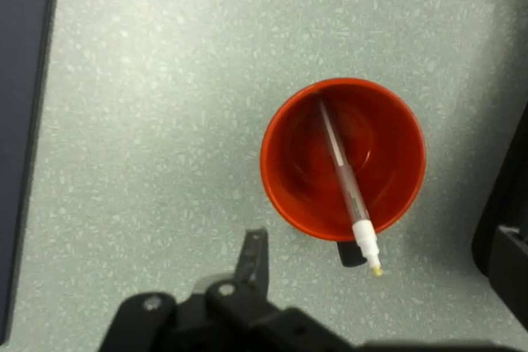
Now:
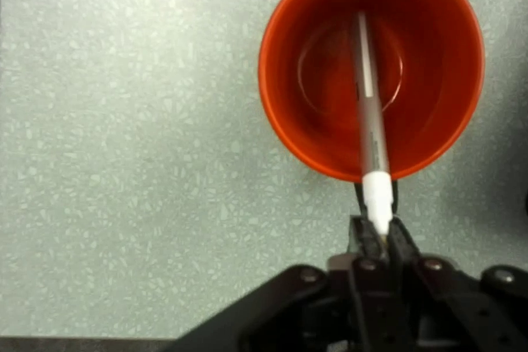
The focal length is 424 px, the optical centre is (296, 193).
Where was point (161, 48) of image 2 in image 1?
[179, 114]
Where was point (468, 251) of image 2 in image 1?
[426, 283]
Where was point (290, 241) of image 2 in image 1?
[279, 273]
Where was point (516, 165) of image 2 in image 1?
[464, 214]
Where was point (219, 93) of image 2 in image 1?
[224, 151]
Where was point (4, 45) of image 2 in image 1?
[48, 108]
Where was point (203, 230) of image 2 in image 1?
[205, 263]
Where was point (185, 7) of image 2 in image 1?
[200, 83]
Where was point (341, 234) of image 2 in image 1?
[321, 268]
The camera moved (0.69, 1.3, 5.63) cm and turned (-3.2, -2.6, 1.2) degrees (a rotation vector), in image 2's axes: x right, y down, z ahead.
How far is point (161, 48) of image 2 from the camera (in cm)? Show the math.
Match in image 1: (179, 114)
Lens distortion: small
Without the rotation = (179, 114) rotated by (3.2, 2.6, -1.2) degrees = (196, 93)
Disparity in y = 93 - 48 = 45 px
Pixels from centre = 93 - 193 = -100 px
Depth = (focal length * move down - pixels from centre * move ahead) / disparity = (424 * 1.3 - (-100) * 5.63) / 45 = (551.2 - (-563)) / 45 = 1114.2 / 45 = 24.8 cm
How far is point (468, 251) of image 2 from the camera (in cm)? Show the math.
Match in image 1: (426, 283)
Lens distortion: small
Without the rotation = (426, 283) rotated by (3.2, 2.6, -1.2) degrees = (448, 257)
Disparity in x = 448 - 468 = -20 px
Pixels from centre = 448 - 296 = 152 px
Depth = (focal length * move right - pixels from centre * move ahead) / disparity = (424 * 0.69 - 152 * 5.63) / (-20) = (292.56 - 855.76) / (-20) = -563.2 / (-20) = 28.2 cm
